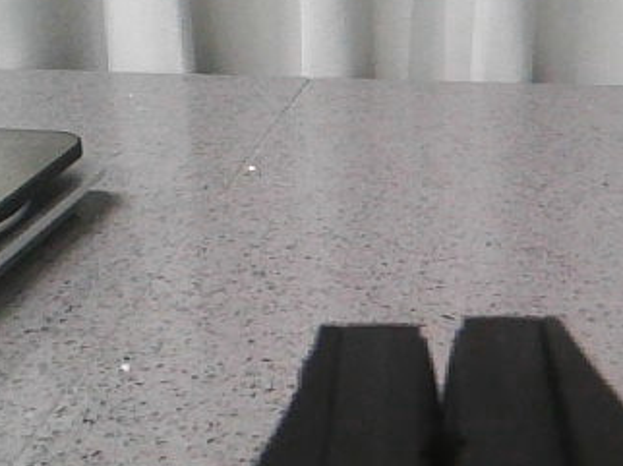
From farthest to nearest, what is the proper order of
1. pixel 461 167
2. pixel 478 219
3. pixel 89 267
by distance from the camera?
pixel 461 167, pixel 478 219, pixel 89 267

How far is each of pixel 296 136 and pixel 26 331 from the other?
254mm

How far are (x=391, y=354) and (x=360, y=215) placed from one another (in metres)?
0.37

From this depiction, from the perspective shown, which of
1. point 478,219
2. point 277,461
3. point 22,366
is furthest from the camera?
point 478,219

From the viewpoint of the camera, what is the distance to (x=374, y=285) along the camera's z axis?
1.314 ft

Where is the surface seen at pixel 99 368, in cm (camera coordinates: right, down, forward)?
(-7.3, 4.6, 35.0)

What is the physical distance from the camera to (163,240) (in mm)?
449

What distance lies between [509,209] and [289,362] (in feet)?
0.56

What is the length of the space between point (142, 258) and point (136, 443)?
13.7 cm

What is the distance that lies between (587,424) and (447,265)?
0.33 m

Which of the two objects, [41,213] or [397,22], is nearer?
[41,213]

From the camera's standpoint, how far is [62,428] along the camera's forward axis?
319 millimetres

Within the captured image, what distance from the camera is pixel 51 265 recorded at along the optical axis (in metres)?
0.43

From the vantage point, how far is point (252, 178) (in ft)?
1.71

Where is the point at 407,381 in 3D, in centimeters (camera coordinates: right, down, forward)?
(1.0, 1.5, 9.6)

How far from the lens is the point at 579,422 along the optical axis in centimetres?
8.6

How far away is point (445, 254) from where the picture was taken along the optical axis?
42.5cm

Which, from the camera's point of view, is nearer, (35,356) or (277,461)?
(277,461)

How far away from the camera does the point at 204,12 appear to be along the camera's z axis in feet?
2.42

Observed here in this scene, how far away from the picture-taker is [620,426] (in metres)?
0.09

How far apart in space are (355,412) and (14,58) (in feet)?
2.40

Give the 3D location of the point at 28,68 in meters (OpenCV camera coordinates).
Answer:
(-0.221, -0.130, 0.771)

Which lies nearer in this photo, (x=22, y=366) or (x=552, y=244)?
(x=22, y=366)
